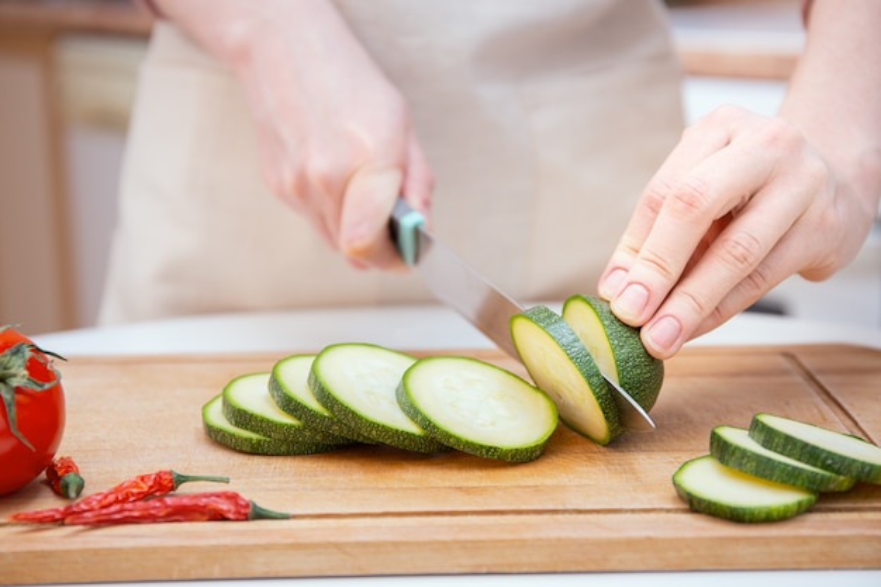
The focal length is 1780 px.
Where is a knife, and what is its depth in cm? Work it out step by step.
Pixel: (480, 297)
Endpoints: (390, 224), (652, 430)
Span in pixels = sqrt((652 - 390)^2 + (430 - 224)^2) = 333 px
True span ≈ 13.7 cm
Depth = focal length * true span / span in pixels = 1780 * 13.7 / 333 = 73.2 cm
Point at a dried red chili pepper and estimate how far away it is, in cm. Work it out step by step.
Pixel: (179, 511)
Endpoints: (64, 520), (289, 514)
Span in pixels = sqrt((289 - 64)^2 + (520 - 514)^2) = 225 px
True span ≈ 7.5 cm
Depth = focal length * true span / span in pixels = 1780 * 7.5 / 225 = 59.3 cm
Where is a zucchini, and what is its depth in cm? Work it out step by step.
Pixel: (477, 407)
Endpoints: (401, 380), (552, 432)
Span in pixels = sqrt((552 - 401)^2 + (432 - 380)^2) = 160 px
True span ≈ 5.8 cm
Depth = focal length * true span / span in pixels = 1780 * 5.8 / 160 = 64.5 cm
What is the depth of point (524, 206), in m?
0.875
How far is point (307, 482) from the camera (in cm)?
62.7
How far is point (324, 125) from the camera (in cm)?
75.3
